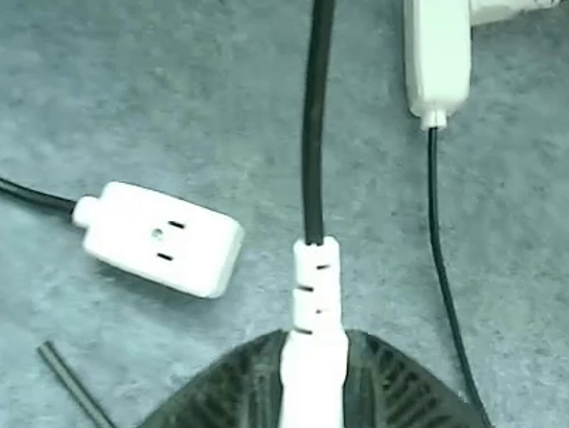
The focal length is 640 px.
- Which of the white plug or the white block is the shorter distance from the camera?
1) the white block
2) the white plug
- 2
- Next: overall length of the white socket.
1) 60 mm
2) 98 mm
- 1
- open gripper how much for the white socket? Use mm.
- 30 mm
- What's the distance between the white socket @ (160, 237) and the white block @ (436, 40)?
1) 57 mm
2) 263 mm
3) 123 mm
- 3
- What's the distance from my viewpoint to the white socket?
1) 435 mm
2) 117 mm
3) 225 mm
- 3
